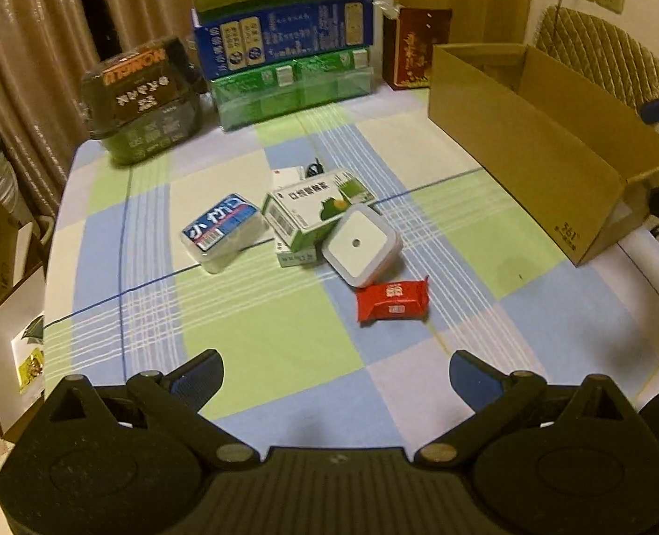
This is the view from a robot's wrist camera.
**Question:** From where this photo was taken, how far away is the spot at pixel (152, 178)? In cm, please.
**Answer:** 45.8 centimeters.

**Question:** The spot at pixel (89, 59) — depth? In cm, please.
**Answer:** 89.6 centimeters.

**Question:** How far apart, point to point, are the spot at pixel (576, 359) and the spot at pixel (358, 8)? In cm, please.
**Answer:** 54.4 centimeters.

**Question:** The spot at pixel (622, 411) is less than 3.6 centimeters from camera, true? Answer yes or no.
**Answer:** No.

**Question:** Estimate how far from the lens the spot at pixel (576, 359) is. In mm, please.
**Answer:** 262 millimeters.

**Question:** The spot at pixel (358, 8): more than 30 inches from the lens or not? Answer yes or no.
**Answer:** No.

